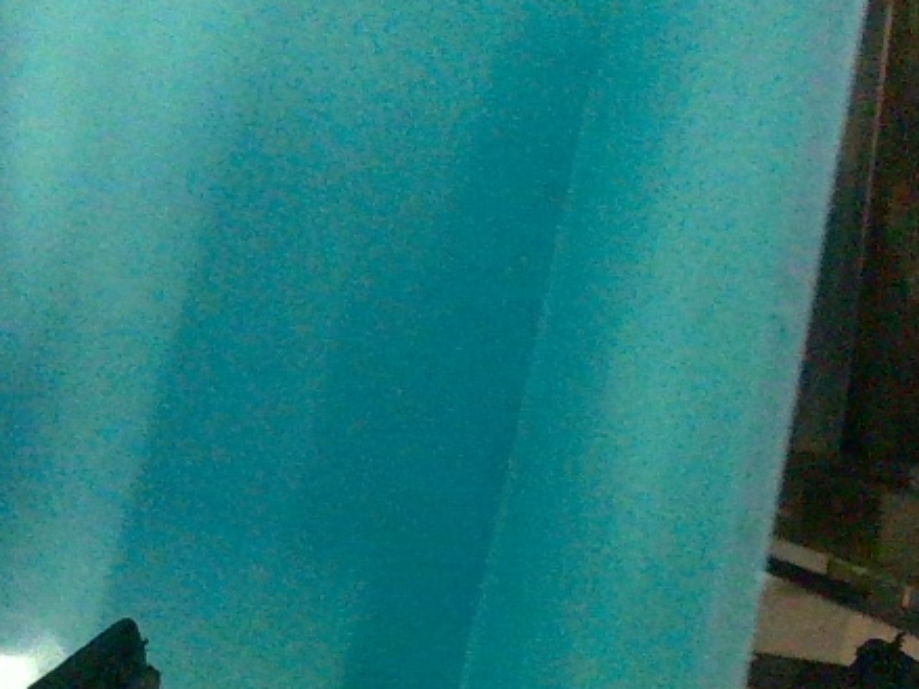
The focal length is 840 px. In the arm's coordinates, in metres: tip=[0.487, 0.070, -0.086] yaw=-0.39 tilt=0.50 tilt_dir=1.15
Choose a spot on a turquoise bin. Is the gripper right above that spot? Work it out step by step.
Turquoise bin: at (319, 310)
Where the gripper would land: (470, 573)
Error right in the image ≈ -0.030 m
Error up in the image ≈ 0.052 m
Image right, in the arm's axes = (cos(yaw), sin(yaw)) = (cos(-0.39), sin(-0.39)) = (0.925, -0.380)
Image up, in the arm's axes = (-sin(yaw), cos(yaw)) = (0.380, 0.925)
Move = error right · image right + error up · image up = -0.030 · (0.925, -0.380) + 0.052 · (0.380, 0.925) = (-0.008, 0.059) m
New position = tip + move = (0.487, 0.070) + (-0.008, 0.059) = (0.479, 0.129) m
Length of the move = √((-0.008)² + 0.059²) = 0.060 m
Lined up (within 0.02 m)? 0.060 ≥ 0.02, so no
